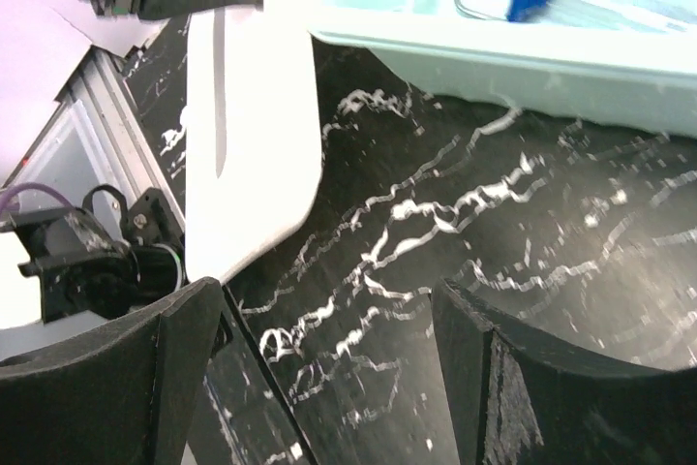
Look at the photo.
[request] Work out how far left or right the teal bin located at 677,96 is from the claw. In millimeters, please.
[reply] right by 162 millimeters
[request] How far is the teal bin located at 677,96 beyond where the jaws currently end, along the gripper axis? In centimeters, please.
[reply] about 8.8 centimeters
